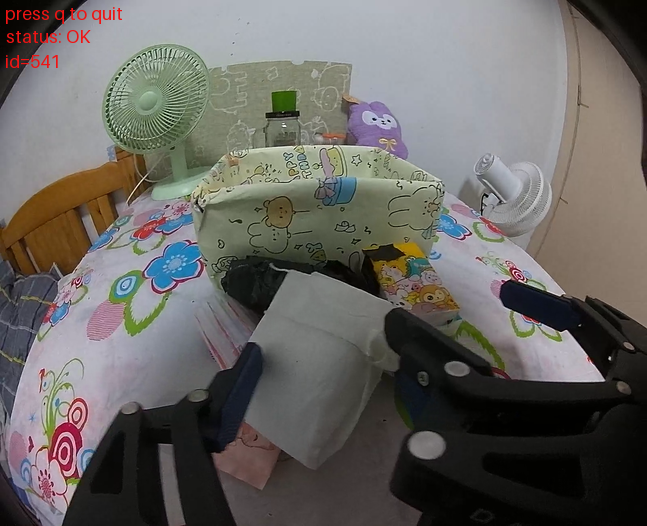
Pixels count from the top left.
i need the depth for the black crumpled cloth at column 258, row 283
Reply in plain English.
Looks like 16.8 centimeters.
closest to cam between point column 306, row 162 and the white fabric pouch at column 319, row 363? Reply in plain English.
The white fabric pouch at column 319, row 363, it seems.
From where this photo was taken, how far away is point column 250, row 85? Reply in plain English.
44.3 centimeters.
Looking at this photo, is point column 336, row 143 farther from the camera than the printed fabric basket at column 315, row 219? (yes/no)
Yes
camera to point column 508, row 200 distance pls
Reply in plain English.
I'd estimate 59.8 centimeters.
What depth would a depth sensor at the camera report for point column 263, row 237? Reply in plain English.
It's about 17.0 centimeters away.
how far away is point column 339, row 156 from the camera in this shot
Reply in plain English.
Approximately 28.0 centimeters.
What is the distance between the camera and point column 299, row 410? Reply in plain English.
I'd say 10.1 centimeters.
